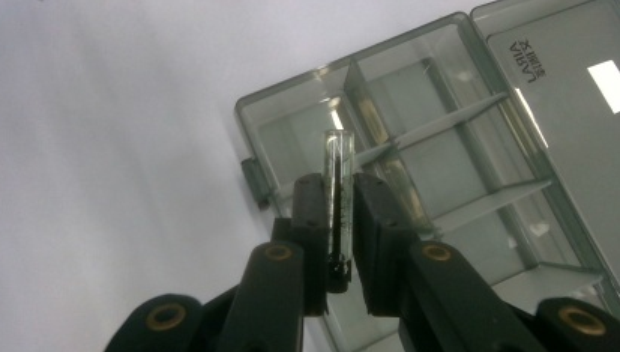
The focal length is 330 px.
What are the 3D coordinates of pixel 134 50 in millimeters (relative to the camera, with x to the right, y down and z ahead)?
(-113, -80, 207)

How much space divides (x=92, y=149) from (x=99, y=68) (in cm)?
5.3

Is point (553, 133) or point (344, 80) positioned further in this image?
point (553, 133)

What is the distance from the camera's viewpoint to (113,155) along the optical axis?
19.8 centimetres

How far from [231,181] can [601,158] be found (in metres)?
0.23

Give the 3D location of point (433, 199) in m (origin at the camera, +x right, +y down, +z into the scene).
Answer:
(0.074, 0.014, 0.197)

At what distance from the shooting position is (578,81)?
0.21 metres

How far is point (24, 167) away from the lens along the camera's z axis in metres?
0.20

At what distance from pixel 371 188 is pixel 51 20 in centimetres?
24.3

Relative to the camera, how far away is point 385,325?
187 millimetres

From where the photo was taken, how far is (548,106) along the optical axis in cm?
20.7

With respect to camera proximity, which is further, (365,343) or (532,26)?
(532,26)

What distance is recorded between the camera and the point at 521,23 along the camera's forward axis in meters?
0.21

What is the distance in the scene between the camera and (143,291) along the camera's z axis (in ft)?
0.62

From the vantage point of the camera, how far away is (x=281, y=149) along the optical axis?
0.20 meters

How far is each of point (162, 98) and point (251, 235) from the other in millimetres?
102

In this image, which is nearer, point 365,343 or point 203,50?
point 365,343

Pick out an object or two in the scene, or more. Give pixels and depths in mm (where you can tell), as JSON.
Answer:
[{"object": "open compartment box", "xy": [470, 110], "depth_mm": 173}, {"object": "small clear tube", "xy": [337, 184]}]
